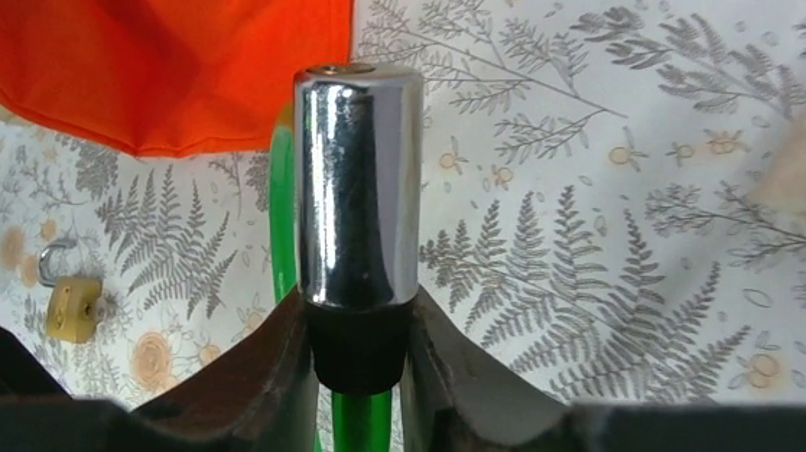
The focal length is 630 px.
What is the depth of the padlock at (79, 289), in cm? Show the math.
True span ~ 3.9 cm
Opposite edges: (52, 293), (101, 287)
Span in pixels = sqrt((101 - 52)**2 + (293 - 287)**2) = 49 px
Depth = focal length * true span / span in pixels = 630 * 3.9 / 49 = 50.1 cm
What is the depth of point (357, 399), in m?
0.118
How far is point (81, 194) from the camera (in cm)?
51.0
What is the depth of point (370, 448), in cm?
12.7
